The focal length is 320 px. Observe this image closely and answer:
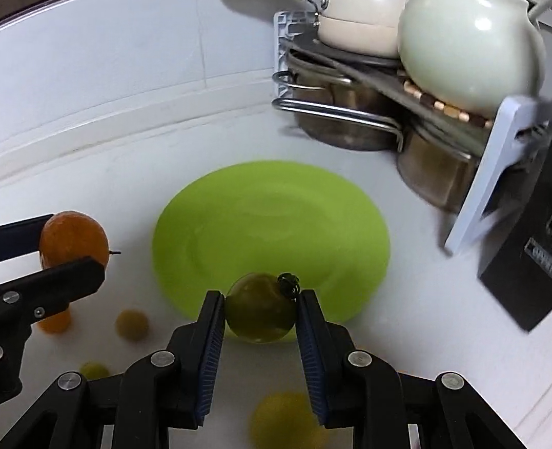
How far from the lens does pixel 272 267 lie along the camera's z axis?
27.6 cm

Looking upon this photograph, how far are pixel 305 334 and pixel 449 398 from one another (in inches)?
1.96

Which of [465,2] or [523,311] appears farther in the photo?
[523,311]

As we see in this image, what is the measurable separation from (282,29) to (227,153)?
0.738 feet

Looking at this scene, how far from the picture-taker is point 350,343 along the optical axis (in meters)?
0.089

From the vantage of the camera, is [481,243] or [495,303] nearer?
[495,303]

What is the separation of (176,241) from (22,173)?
36.5cm

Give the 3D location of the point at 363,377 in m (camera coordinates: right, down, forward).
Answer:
(0.023, 0.039, 0.072)

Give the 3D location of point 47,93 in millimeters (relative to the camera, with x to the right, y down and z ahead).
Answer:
(-355, -204, 368)

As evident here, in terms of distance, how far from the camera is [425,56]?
0.223 metres

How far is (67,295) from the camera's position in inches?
4.25

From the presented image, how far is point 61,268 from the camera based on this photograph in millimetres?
107

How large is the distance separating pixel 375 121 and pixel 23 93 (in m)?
0.522

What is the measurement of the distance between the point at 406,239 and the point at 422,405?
0.857ft

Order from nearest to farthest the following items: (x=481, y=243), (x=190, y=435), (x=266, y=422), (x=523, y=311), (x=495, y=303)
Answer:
(x=266, y=422), (x=190, y=435), (x=523, y=311), (x=495, y=303), (x=481, y=243)

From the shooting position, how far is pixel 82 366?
183 mm

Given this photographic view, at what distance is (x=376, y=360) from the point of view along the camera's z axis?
0.078 meters

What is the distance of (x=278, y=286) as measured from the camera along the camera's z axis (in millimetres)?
114

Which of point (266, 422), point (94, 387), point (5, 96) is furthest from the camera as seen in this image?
point (5, 96)

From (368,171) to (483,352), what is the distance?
0.848 feet

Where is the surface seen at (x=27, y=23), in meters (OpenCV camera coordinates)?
(-0.359, -0.291, 0.281)

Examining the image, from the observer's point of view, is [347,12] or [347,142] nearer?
[347,12]

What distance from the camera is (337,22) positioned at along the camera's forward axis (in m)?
0.330
